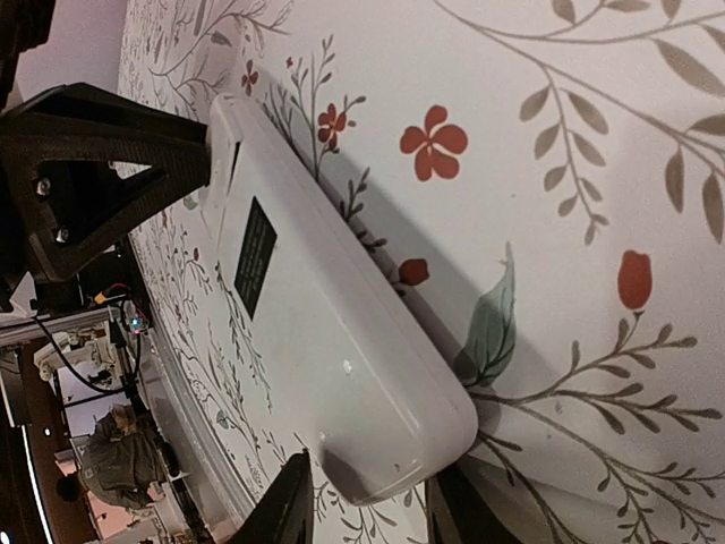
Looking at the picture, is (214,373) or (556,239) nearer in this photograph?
(556,239)

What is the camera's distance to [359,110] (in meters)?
0.09

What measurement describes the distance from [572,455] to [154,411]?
851 millimetres

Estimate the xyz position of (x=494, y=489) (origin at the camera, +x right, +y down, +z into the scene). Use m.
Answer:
(0.032, 0.054, 0.081)

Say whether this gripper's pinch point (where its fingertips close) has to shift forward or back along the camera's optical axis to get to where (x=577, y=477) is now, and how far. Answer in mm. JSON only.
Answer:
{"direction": "back", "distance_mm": 29}

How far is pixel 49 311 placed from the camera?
1.172 ft

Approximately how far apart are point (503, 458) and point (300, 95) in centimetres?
11.4

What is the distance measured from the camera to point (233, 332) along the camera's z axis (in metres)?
0.19

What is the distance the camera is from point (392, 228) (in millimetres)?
92

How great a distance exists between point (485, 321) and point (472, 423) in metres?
0.02

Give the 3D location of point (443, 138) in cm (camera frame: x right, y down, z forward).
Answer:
(1.6, -2.7, 7.6)

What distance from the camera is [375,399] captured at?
7.5 cm

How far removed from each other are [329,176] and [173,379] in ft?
1.20

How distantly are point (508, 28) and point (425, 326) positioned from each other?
6.7 cm

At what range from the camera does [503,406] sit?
0.250 feet

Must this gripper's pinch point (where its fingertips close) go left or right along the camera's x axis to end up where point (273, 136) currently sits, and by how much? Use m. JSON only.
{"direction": "left", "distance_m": 0.028}

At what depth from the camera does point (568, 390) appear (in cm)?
6.4

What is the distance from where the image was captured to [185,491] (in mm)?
659

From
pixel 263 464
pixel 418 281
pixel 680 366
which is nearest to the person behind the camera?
pixel 680 366

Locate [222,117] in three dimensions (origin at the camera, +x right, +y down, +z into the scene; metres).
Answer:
(-0.046, -0.049, 0.113)

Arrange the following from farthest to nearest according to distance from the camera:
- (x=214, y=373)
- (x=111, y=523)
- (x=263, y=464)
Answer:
(x=111, y=523) > (x=214, y=373) > (x=263, y=464)

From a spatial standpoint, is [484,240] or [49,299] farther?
[49,299]

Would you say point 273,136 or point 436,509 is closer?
point 436,509

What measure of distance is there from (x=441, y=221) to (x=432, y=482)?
6.1cm

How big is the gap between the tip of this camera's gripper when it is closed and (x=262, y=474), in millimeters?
157

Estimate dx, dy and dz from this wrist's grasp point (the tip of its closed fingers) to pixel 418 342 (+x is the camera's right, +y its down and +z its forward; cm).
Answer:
(1.0, -3.8, -1.5)

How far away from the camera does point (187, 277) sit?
242mm
